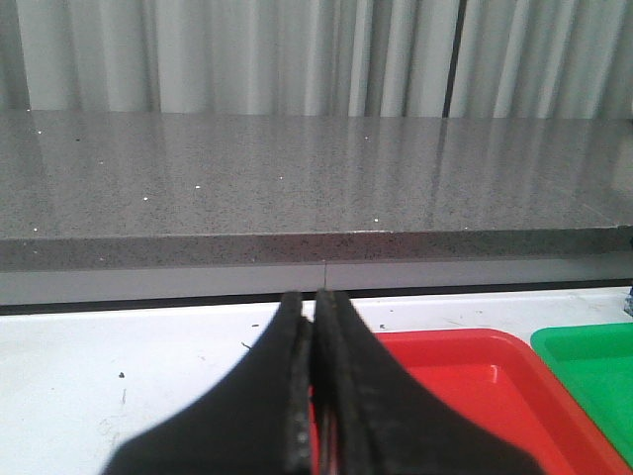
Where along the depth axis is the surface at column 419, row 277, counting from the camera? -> around 62.8 centimeters
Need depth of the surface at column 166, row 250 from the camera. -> around 55.7 centimeters
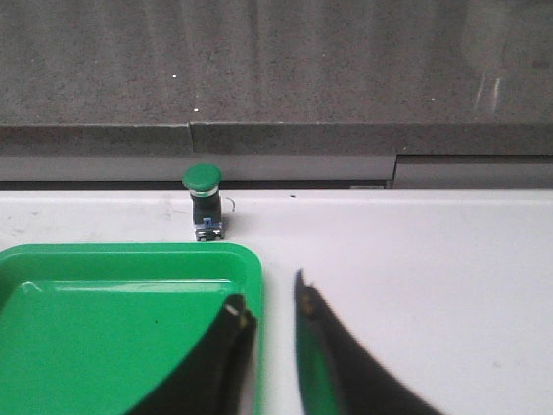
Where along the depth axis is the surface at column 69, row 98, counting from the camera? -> around 54.8 centimeters
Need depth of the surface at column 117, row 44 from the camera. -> around 65.6 centimeters
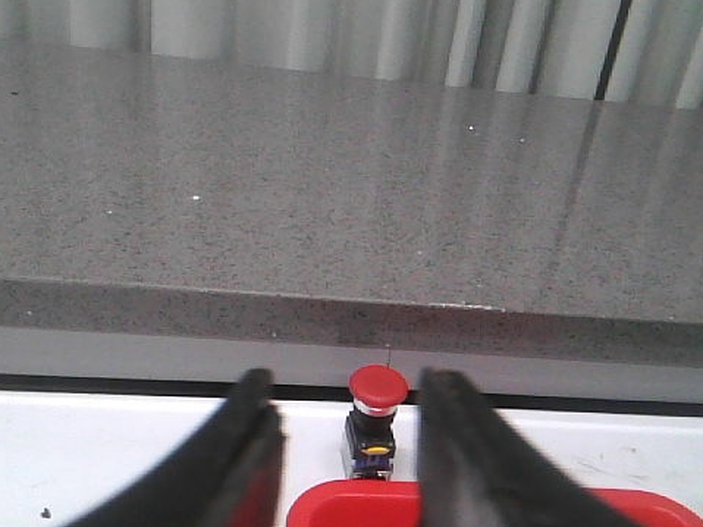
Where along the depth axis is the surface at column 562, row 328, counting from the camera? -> around 54.0 centimeters
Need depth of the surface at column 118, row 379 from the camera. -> around 55.6 centimeters
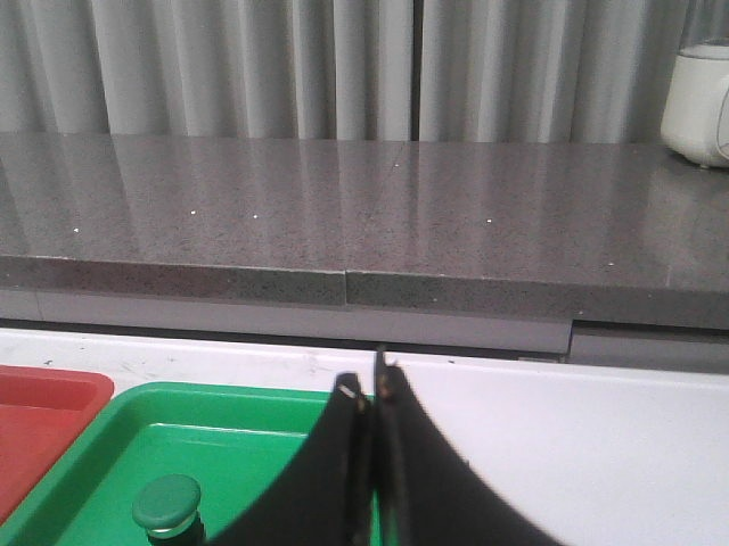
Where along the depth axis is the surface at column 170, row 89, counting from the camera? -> around 109.4 centimeters
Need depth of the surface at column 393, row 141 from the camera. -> around 111.1 centimeters
